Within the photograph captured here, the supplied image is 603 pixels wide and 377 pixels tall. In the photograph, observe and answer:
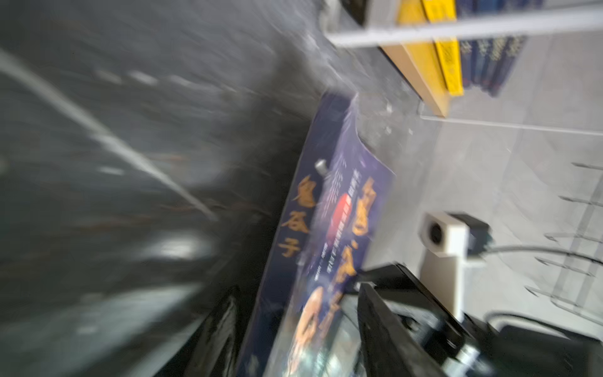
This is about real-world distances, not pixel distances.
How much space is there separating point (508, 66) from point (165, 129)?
0.241m

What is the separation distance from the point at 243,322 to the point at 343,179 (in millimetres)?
86

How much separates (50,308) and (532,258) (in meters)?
0.863

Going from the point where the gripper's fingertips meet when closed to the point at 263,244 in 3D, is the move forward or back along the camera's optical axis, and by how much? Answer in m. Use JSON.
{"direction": "forward", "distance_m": 0.020}

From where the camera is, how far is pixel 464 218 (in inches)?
7.95

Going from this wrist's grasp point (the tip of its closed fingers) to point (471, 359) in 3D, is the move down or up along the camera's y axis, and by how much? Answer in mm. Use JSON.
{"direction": "down", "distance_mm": 86}

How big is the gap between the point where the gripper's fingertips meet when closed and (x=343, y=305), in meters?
0.094

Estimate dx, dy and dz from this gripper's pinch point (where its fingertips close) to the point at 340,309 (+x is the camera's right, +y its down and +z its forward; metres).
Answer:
(0.033, 0.047, 0.075)

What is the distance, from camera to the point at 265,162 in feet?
0.329

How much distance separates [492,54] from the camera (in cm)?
14.9

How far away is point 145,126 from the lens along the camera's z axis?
0.199ft

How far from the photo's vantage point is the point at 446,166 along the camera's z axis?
67.5 cm

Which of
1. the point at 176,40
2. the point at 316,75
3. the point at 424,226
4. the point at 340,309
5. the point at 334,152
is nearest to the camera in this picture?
the point at 176,40

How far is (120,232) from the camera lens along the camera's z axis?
62mm

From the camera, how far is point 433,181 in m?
0.695

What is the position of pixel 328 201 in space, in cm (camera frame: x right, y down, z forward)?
(1.3, 0.9, 9.6)

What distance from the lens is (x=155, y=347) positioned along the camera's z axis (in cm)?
7.9

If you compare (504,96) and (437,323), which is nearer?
(437,323)

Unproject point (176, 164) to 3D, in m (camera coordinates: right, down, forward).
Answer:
(-0.041, -0.004, 0.069)

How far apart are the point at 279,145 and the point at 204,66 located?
0.045m

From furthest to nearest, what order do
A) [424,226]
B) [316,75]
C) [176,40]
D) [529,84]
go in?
[529,84] > [424,226] > [316,75] > [176,40]

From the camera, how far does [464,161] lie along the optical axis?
64.9 centimetres

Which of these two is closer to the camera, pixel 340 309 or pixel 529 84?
pixel 340 309

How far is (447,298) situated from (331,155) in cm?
19.9

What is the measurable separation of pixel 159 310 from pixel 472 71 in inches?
10.23

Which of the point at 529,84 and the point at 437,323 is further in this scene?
the point at 529,84

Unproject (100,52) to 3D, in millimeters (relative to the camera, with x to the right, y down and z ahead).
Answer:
(-48, -28, 50)
